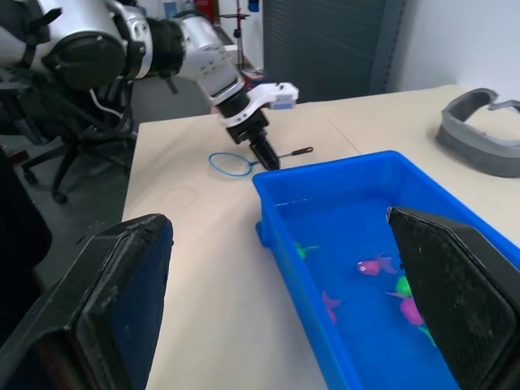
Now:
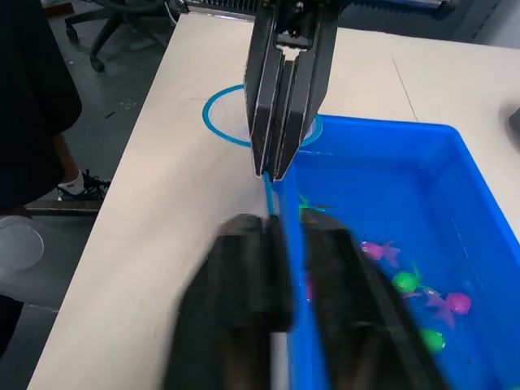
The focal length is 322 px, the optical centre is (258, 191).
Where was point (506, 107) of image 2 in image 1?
[431, 130]
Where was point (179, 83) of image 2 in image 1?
[150, 181]
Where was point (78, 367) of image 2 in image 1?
out of view
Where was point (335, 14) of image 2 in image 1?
moved
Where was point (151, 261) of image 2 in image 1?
[165, 343]
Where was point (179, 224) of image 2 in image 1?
[183, 301]
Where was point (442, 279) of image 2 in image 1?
hidden
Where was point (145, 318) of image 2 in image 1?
out of view
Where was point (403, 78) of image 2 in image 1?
[340, 129]
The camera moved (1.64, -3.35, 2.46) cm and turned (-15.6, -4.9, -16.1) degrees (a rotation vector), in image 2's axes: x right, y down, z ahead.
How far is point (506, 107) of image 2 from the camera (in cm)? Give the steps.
Match in image 1: (431, 130)
Lens distortion: too large to triangulate
Estimated depth: about 51.6 cm
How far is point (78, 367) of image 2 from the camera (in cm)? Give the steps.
Match in image 1: out of view, so can't triangulate
Estimated depth: about 23.7 cm
